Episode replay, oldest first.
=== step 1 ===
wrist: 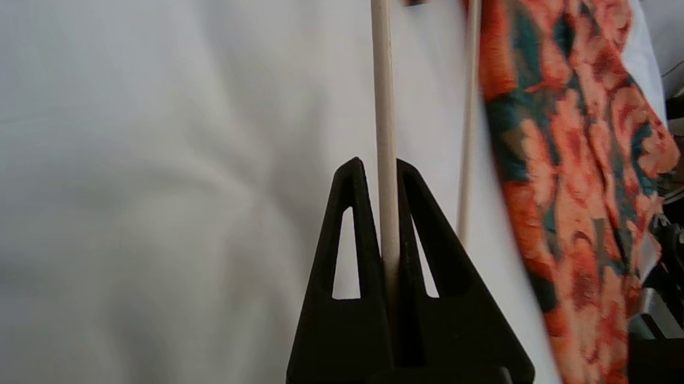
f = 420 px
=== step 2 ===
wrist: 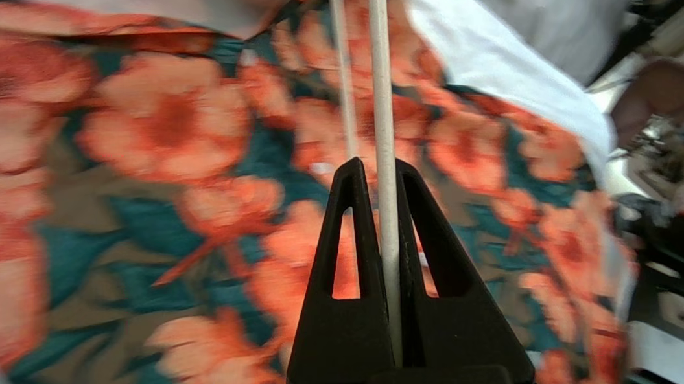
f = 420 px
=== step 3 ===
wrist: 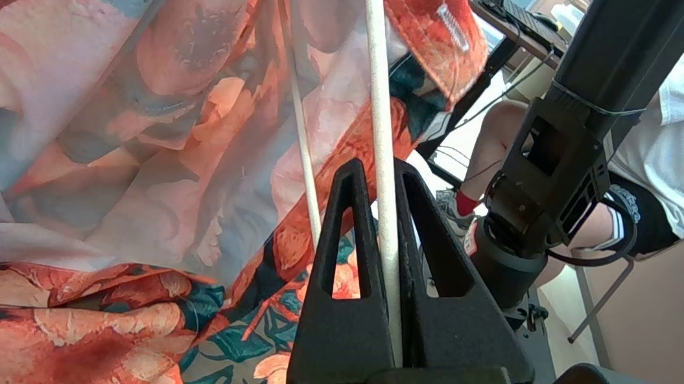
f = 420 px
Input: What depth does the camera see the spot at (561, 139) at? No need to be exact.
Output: Looks like 13 inches.
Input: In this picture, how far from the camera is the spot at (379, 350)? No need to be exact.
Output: About 3 inches.
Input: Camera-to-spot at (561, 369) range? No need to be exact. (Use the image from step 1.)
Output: Maybe 12 inches.
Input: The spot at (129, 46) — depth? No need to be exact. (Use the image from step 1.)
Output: Approximately 5 inches.
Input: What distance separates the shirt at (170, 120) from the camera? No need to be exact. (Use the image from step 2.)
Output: The depth is 11 inches.
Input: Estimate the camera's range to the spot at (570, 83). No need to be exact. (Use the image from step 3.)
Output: It's about 12 inches away.
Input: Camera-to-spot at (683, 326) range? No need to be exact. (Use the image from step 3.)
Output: Estimated at 47 inches.
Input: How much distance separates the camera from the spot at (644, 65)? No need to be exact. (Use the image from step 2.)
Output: Maybe 49 inches.
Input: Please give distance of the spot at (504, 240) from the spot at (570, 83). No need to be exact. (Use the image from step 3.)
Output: Just about 6 inches.
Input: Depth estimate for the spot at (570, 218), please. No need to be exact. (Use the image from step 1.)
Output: 14 inches.
